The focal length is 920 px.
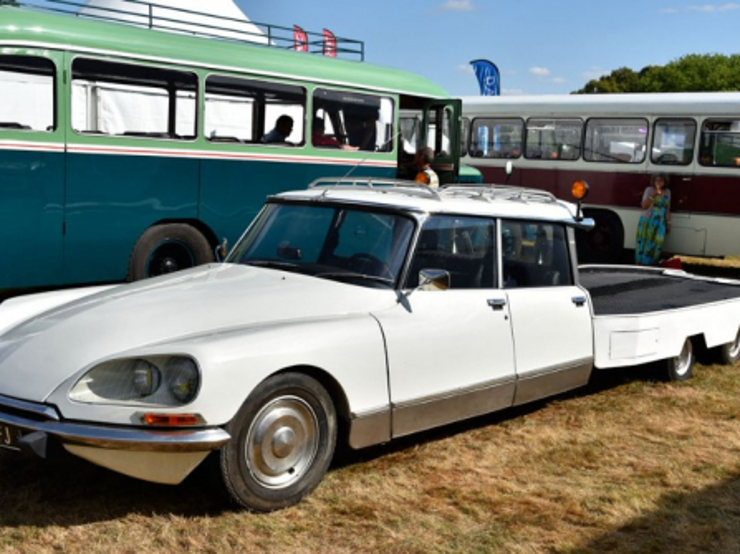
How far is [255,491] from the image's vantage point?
4.25 meters

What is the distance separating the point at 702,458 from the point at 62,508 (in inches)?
143

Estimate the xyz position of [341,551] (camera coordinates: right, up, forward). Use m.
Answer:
(-0.12, -1.19, 3.99)

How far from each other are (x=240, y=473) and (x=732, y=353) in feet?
17.8

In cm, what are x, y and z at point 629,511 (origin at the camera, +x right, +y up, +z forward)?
(130, -117, 458)

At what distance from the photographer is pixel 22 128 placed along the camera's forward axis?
853 centimetres

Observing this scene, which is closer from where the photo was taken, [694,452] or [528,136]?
[694,452]

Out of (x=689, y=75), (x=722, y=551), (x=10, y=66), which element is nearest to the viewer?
(x=722, y=551)

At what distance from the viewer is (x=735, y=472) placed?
206 inches

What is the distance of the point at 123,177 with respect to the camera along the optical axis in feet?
30.7

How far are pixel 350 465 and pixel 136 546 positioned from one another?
1.46 meters

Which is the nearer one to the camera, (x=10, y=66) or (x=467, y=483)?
(x=467, y=483)

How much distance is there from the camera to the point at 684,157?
14.7 m

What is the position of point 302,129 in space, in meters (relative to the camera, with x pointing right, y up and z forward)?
(-0.81, 1.76, 10.96)

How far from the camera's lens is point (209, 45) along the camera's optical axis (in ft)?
32.9

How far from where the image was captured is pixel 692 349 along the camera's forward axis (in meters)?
7.73

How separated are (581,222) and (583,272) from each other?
318 cm

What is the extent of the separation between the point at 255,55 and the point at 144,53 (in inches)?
57.7

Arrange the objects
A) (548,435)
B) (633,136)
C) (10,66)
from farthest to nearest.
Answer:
1. (633,136)
2. (10,66)
3. (548,435)

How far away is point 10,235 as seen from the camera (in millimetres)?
8465

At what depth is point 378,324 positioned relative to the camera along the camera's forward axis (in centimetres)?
476

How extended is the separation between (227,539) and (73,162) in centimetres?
586
